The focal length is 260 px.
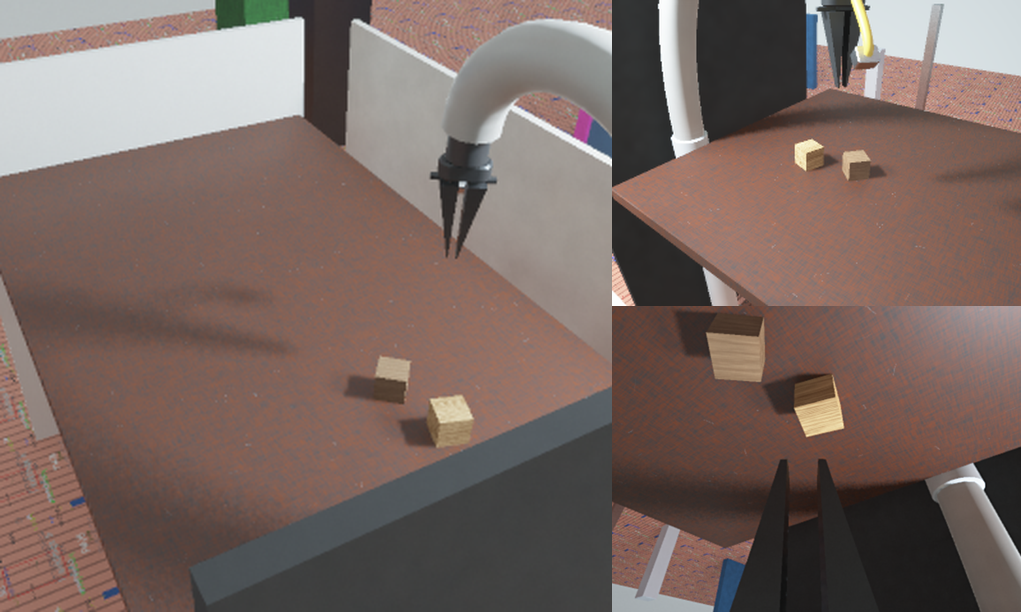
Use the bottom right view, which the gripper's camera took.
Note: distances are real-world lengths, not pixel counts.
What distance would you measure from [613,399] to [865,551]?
564mm

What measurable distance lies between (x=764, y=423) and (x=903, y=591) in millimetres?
431

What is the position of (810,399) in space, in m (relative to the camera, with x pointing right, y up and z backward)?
(-0.008, 0.068, -0.292)

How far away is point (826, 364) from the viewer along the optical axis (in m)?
0.305

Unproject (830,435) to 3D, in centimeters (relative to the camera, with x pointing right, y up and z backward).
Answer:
(2.1, 3.7, -39.4)

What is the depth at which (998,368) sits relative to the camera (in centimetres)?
32.2

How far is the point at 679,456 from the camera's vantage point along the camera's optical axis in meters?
0.416

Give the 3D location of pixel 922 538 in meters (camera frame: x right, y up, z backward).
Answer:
(0.223, -0.168, -0.558)

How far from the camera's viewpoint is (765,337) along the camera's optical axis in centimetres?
27.7

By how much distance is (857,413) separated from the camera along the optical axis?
0.365 m

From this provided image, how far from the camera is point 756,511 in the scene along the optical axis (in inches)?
22.04

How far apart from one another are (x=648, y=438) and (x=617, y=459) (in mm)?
90

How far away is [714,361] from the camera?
0.804 ft

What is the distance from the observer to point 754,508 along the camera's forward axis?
0.551 metres

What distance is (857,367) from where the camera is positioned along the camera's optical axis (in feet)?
1.017
